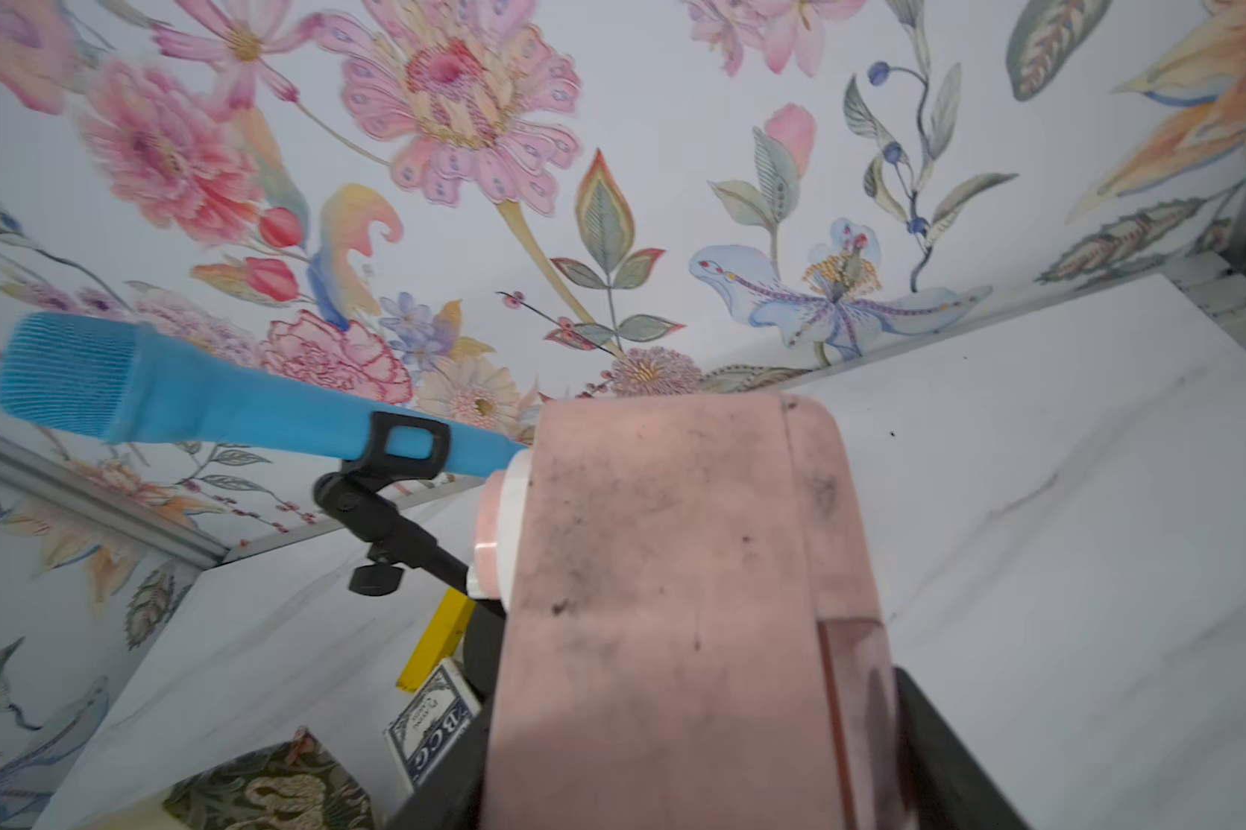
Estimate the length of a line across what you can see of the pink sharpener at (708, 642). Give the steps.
True size ≈ 6.0 cm
Opposite edges: (503, 644), (888, 642)
Size in the image = √((888 − 503)² + (644 − 642)²) = 385 px
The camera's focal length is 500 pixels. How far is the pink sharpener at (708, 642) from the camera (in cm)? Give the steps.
Distance = focal length × true size / size in the image = 500 × 6.0 / 385 = 7.8 cm
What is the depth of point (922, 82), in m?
0.304
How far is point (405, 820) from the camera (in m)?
0.070
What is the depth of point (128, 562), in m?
0.652
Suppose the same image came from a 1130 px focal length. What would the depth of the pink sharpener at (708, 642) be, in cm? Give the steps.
Distance = focal length × true size / size in the image = 1130 × 6.0 / 385 = 17.6 cm
